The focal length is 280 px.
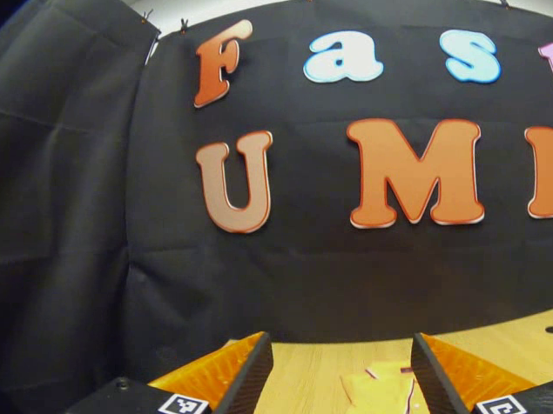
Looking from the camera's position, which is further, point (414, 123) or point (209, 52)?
point (209, 52)

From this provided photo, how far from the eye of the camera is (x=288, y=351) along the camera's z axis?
670 mm

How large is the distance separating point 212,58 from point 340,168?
65.8 cm

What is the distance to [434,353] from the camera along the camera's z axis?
0.10 meters

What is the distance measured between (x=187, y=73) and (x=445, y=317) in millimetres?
1277

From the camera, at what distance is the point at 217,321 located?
82.9 cm

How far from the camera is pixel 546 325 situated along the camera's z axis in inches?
17.54

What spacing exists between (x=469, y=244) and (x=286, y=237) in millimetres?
524

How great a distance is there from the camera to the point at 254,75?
2.626 feet

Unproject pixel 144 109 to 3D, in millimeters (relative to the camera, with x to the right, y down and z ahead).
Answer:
(-538, -423, 942)

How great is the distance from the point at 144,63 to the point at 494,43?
1.33 m

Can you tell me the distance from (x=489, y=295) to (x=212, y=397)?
86.6 centimetres

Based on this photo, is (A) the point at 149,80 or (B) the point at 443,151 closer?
(B) the point at 443,151

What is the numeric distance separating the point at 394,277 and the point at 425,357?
0.66 meters

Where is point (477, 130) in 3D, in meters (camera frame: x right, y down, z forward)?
(0.544, -0.258, 0.601)

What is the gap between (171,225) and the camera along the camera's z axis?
873 mm

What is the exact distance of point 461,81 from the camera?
0.61 meters

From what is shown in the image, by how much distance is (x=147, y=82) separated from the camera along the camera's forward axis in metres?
0.95

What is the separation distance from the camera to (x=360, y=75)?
705 millimetres

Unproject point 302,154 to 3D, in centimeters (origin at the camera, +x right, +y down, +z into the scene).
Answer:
(6.8, -16.5, 75.5)

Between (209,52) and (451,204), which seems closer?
(451,204)
